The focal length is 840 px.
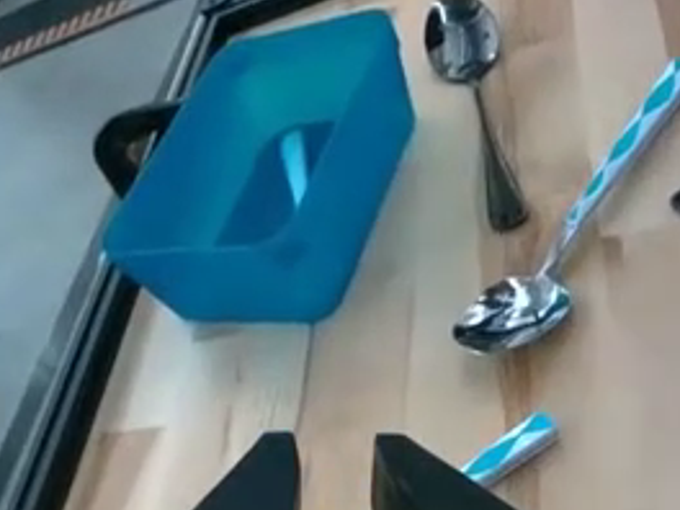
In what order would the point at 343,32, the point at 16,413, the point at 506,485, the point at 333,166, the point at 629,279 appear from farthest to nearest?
the point at 16,413
the point at 343,32
the point at 333,166
the point at 629,279
the point at 506,485

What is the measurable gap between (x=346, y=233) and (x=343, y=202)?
0.052 ft

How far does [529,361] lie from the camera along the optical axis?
36.2 cm

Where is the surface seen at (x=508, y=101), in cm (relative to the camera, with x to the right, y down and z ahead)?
(9.4, -8.6, 49.1)

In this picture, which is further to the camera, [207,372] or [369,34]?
[369,34]

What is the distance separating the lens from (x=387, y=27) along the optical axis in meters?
0.474

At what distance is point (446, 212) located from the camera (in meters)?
0.449

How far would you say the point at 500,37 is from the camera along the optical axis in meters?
0.539

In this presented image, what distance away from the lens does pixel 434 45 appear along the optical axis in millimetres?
532

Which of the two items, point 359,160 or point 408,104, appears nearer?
point 359,160

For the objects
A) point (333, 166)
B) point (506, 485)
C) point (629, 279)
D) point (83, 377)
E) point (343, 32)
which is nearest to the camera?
point (506, 485)

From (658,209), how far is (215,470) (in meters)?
0.236

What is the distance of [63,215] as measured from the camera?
7.949ft

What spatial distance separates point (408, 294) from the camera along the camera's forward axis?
42.0 cm

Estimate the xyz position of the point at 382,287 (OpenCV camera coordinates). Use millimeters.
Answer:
(21, 17, 431)

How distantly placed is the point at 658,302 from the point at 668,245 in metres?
0.031

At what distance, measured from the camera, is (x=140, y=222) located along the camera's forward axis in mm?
465

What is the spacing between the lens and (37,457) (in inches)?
16.61

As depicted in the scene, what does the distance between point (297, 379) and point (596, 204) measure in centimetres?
16.2

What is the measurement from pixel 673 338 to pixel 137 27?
303.8cm

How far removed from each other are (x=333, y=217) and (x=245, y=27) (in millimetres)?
330

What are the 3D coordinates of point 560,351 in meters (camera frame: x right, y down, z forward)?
(0.092, 0.041, 0.360)

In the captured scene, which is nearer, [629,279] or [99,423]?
[629,279]
